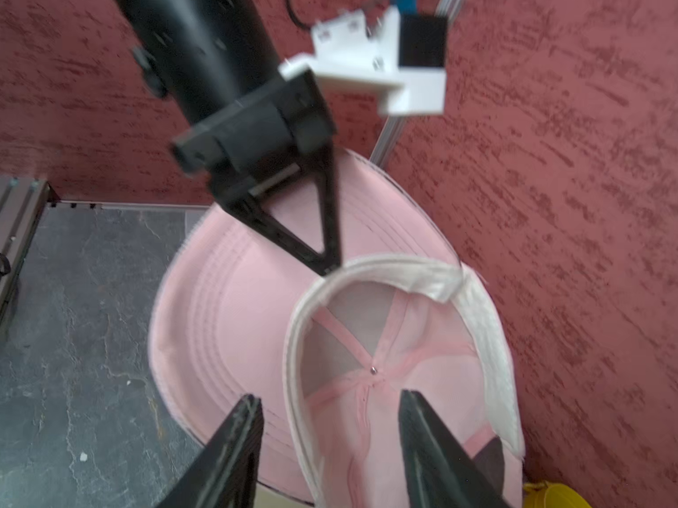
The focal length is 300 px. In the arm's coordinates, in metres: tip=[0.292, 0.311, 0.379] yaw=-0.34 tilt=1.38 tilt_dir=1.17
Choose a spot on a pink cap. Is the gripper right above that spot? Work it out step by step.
Pink cap: at (384, 337)
Going straight down, the gripper lands: below the image
Offset right in the image ≈ 0.076 m
Offset up in the image ≈ 0.101 m
Image right, in the arm's axes = (cos(yaw), sin(yaw)) = (cos(-0.34), sin(-0.34)) = (0.943, -0.333)
Image up, in the arm's axes = (-sin(yaw), cos(yaw)) = (0.333, 0.943)
Move = offset right × image right + offset up × image up = 0.076 × (0.943, -0.333) + 0.101 × (0.333, 0.943) = (0.105, 0.070) m
Target = tip + move = (0.292, 0.311) + (0.105, 0.070) = (0.397, 0.381) m
Length of the move = √(0.105² + 0.070²) = 0.126 m
Lined up (within 0.02 m)? 0.126 ≥ 0.02, so no
